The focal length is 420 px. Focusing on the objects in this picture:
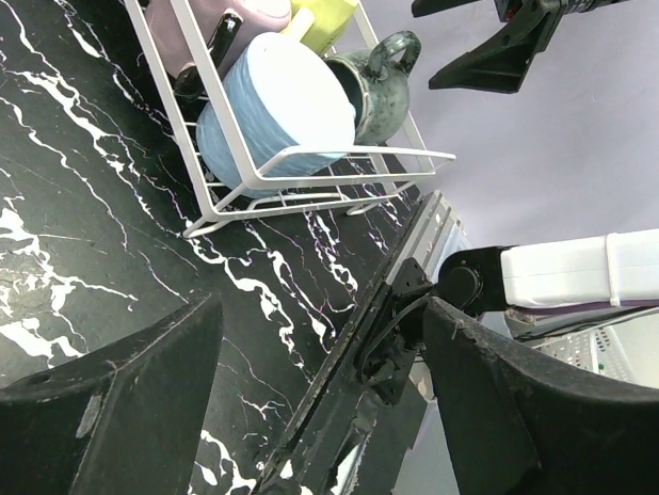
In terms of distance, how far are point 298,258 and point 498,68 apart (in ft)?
0.826

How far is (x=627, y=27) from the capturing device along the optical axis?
48.9 cm

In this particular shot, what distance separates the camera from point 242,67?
272mm

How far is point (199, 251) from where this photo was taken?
13.49 inches

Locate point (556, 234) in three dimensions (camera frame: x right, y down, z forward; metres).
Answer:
(0.361, -0.021, 0.664)

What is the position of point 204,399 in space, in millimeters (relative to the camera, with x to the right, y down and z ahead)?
(-39, 47, 129)

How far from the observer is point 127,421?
0.080 metres

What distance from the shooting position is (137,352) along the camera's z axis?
92 mm

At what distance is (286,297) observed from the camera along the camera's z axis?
39.1 centimetres

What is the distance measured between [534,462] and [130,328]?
27.3cm

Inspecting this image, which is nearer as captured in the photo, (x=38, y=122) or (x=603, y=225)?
(x=38, y=122)

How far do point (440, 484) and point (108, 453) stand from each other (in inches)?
18.25

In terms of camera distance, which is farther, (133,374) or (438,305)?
(438,305)

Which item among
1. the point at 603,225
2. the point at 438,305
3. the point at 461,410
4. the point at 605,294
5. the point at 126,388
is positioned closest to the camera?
the point at 126,388

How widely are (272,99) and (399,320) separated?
0.257 metres

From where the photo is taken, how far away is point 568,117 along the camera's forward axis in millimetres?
566

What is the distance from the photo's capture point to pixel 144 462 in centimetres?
8.7

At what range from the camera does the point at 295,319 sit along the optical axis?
1.277ft

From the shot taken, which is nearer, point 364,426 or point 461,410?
point 461,410

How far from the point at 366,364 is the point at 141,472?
348mm

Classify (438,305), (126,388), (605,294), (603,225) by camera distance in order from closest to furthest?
(126,388) → (438,305) → (605,294) → (603,225)

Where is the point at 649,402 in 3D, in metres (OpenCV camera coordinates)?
(0.035, 0.017, 0.046)

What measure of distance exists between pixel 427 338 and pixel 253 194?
0.701 feet
